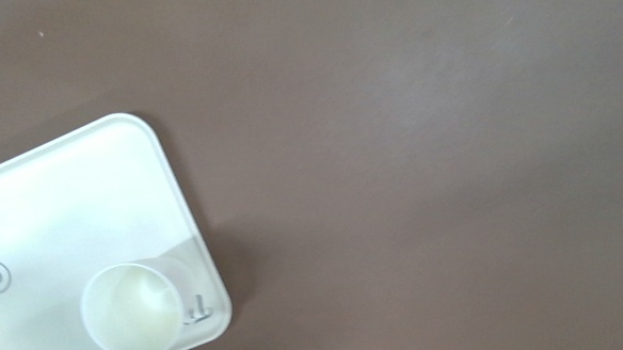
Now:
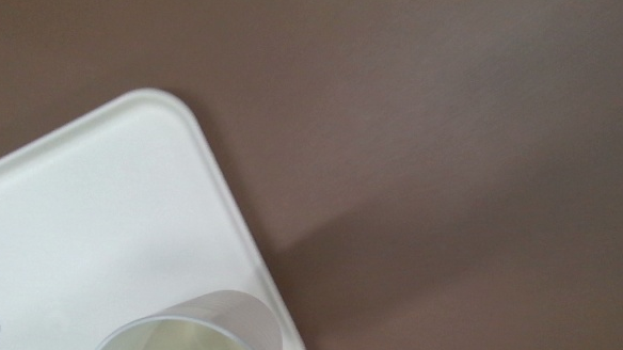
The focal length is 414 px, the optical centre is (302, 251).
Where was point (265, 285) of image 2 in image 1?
[202, 253]
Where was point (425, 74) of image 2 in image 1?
[317, 109]
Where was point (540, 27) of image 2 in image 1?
[397, 81]
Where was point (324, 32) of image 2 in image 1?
[247, 77]
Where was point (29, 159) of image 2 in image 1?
[36, 158]
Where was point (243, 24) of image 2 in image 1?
[191, 69]
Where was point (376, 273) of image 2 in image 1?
[281, 248]
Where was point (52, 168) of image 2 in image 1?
[53, 164]
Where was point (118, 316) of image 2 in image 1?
[98, 272]
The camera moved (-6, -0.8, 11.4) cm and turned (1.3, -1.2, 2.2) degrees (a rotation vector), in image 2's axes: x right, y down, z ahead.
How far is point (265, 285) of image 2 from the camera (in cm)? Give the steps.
In image 1: (202, 253)
Lens distortion: small
Corrected for the turn = (202, 253) rotated by (-1.3, 1.2, -2.2) degrees = (211, 266)
Shift in x = 211 - 265 = -54 px
Pixels from centre = 211 - 302 = -91 px
Depth = (focal length * move right - pixels from centre * move ahead) / shift = (414 * (-6) - (-91) * 11.4) / (-54) = (-2484 - (-1037.4)) / (-54) = -1446.6 / (-54) = 26.8 cm
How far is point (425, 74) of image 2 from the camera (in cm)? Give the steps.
In image 1: (317, 109)
Lens distortion: small
Corrected for the turn = (317, 109) rotated by (-1.3, 1.2, -2.2) degrees = (320, 119)
Shift in x = 320 - 425 = -105 px
Pixels from centre = 320 - 302 = 18 px
Depth = (focal length * move right - pixels from centre * move ahead) / shift = (414 * (-6) - 18 * 11.4) / (-105) = (-2484 - 205.2) / (-105) = -2689.2 / (-105) = 25.6 cm
